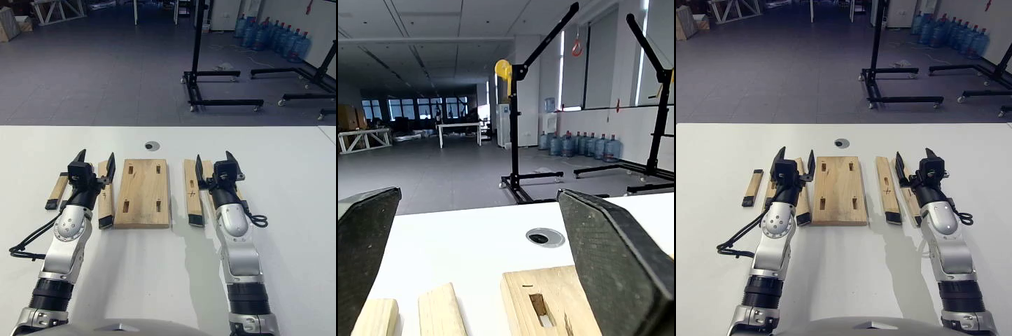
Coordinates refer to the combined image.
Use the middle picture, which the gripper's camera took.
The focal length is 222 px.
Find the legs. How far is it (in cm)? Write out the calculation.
Location: (445, 309)
Opposite edges: (420, 320), (459, 308)
Size in pixels = √((459 − 420)² + (320 − 308)²) = 41 px
True size ≈ 3.5 cm
Distance from the camera = focal length × true size ÷ size in pixels = 222 × 3.5 ÷ 41 = 19.0 cm
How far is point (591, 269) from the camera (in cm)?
7.1
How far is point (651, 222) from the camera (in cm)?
37.8
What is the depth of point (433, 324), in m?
0.191
